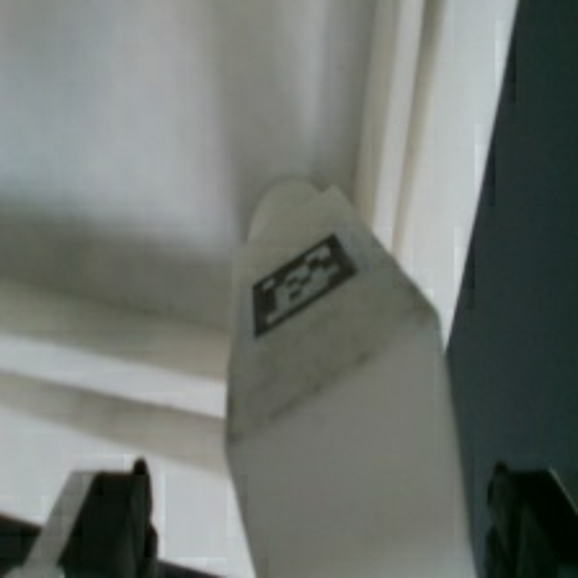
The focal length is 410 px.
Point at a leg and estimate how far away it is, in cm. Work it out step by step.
Pixel: (331, 388)
Opposite edges: (227, 400), (444, 370)
Span in the image = √((444 − 227)² + (400 − 370)²) = 219 px
True span ≈ 3.1 cm
Depth = focal length × true span / span in the image = 410 × 3.1 / 219 = 5.8 cm
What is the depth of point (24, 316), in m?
0.115
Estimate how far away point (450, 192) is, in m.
0.118
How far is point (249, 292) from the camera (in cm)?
9.0
